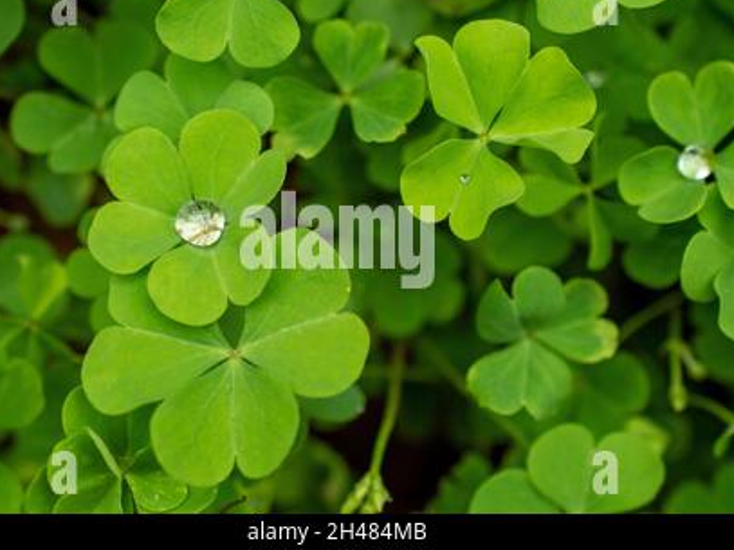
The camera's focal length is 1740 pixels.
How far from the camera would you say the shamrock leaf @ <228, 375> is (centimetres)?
14.0 cm
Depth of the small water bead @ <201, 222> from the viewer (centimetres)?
14.2 cm
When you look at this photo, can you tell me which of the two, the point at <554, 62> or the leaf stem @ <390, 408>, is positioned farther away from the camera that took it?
the leaf stem @ <390, 408>
